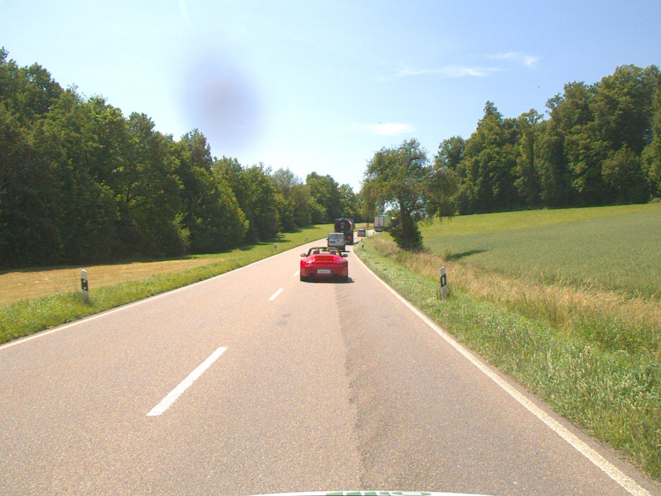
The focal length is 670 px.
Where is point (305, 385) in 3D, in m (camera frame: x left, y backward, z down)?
(0.27, -7.29, 1.42)

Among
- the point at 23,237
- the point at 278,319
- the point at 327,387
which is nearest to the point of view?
the point at 327,387

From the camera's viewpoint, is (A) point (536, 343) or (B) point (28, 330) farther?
(B) point (28, 330)

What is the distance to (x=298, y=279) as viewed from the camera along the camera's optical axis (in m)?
26.9

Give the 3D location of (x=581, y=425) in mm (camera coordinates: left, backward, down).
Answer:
(-2164, -5707, 1451)

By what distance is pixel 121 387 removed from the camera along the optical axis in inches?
282

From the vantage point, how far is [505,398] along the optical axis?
6737mm

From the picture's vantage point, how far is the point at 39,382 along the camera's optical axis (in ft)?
25.2

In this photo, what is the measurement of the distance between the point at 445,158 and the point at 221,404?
60.8m

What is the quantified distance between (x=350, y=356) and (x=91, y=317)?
25.9ft

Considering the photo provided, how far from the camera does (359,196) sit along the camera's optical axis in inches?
2775

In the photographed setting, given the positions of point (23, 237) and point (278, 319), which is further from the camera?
point (23, 237)

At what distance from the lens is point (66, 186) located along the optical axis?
2806 inches

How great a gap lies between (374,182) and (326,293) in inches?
1866

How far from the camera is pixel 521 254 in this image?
49506 millimetres

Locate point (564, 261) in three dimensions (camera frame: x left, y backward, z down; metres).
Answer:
(-13.47, -38.04, 0.71)

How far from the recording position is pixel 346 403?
6507 millimetres

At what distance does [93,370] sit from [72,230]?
219 ft

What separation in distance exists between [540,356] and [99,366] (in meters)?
5.45

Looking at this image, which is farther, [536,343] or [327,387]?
[536,343]

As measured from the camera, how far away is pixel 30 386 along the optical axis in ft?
24.2

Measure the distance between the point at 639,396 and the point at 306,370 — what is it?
12.8 feet

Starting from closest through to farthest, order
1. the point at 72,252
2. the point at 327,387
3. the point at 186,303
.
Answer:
1. the point at 327,387
2. the point at 186,303
3. the point at 72,252
